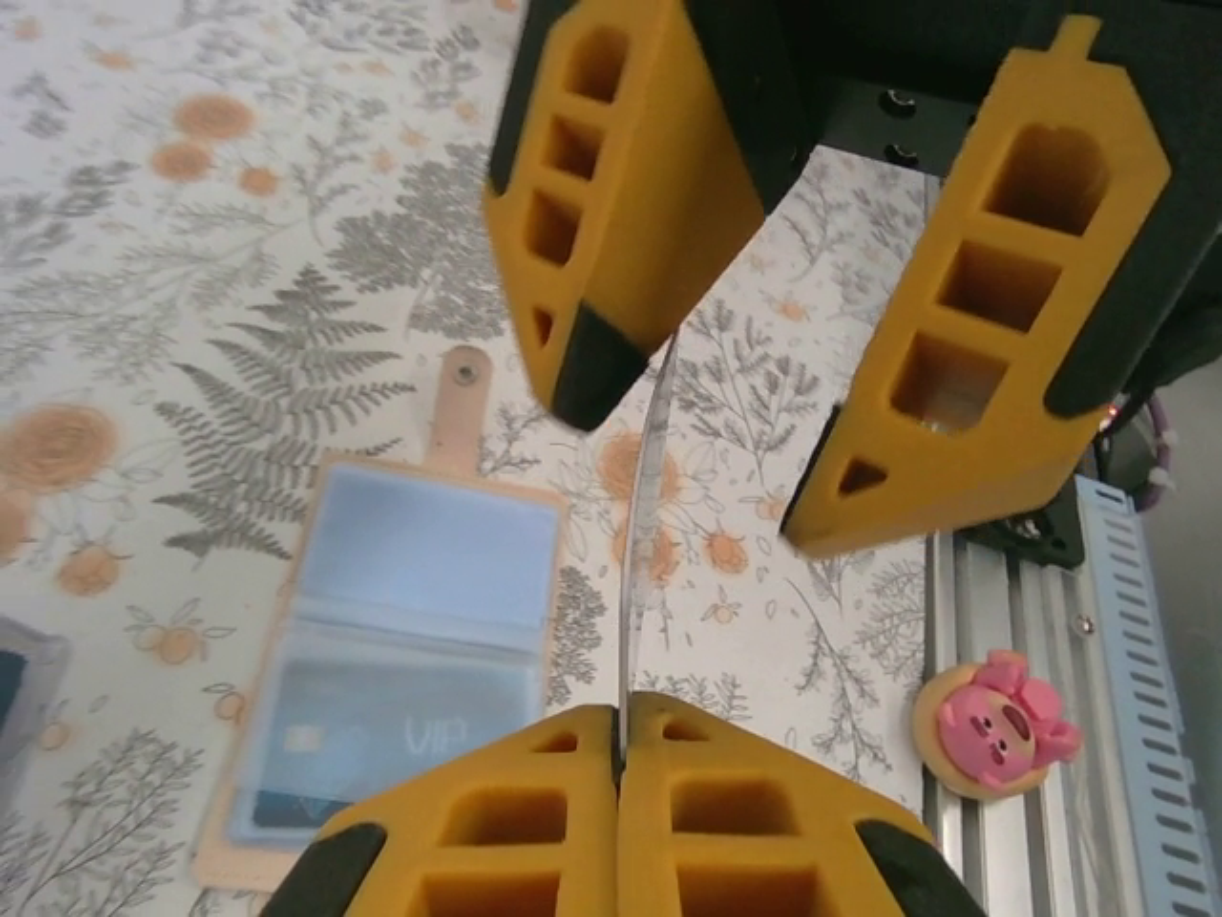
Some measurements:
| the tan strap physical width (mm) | 21 |
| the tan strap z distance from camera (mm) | 325 |
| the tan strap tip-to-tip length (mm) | 56 |
